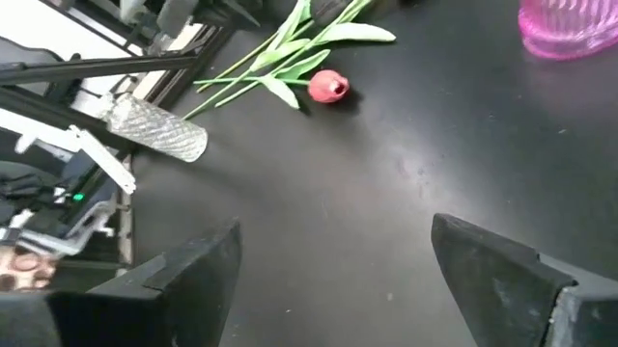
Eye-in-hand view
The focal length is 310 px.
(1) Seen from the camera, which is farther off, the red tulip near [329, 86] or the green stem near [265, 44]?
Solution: The green stem, by depth.
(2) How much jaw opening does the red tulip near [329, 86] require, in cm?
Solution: Just about 4.2 centimeters.
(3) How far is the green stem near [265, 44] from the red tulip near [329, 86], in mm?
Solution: Straight line: 201 millimeters.
